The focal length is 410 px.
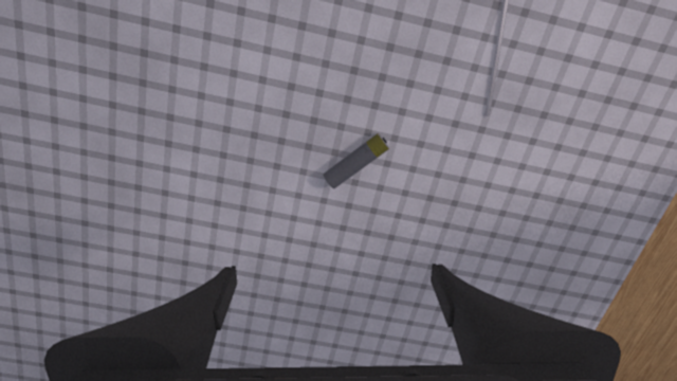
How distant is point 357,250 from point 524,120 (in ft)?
0.521

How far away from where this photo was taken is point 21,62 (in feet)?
0.903

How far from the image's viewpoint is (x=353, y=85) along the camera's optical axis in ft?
0.929

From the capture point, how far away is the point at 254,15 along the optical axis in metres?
0.265

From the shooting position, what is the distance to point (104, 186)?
12.22 inches

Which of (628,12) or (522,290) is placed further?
(522,290)

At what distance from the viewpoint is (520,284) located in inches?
13.74

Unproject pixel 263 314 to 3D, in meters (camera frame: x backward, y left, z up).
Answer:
(-0.359, 0.065, -0.108)

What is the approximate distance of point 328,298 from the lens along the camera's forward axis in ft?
1.158

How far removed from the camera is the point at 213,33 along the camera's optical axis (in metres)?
0.269

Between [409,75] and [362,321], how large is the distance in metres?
0.212

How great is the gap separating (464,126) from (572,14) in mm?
96

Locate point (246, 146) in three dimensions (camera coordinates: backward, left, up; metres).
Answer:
(-0.299, 0.067, 0.032)

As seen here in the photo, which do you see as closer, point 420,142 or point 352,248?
point 420,142

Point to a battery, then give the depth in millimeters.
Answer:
(355,161), 290 millimeters

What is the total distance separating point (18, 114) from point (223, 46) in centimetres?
15.5

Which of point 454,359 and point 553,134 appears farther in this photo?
point 454,359

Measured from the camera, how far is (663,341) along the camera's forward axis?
1219 millimetres
